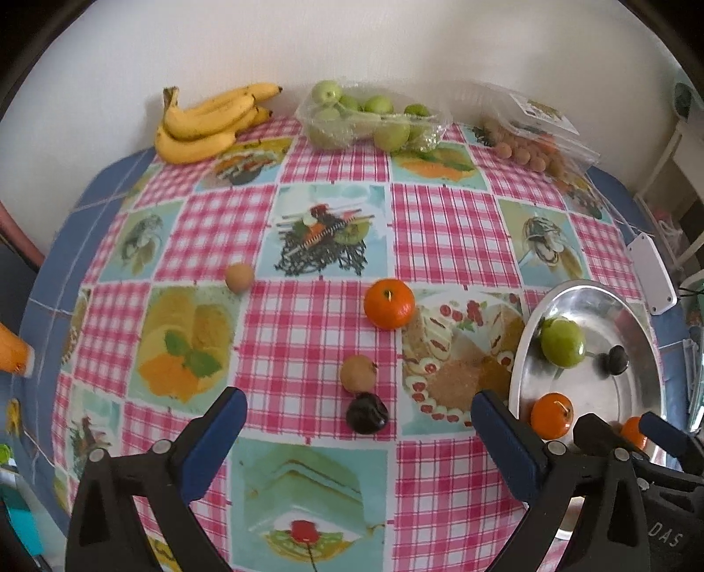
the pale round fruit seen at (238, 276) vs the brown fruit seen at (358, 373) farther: pale round fruit
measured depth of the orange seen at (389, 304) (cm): 18.6
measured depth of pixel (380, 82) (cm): 30.8
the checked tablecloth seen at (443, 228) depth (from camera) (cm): 25.1
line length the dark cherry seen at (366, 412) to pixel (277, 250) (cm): 16.5
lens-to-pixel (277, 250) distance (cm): 24.2
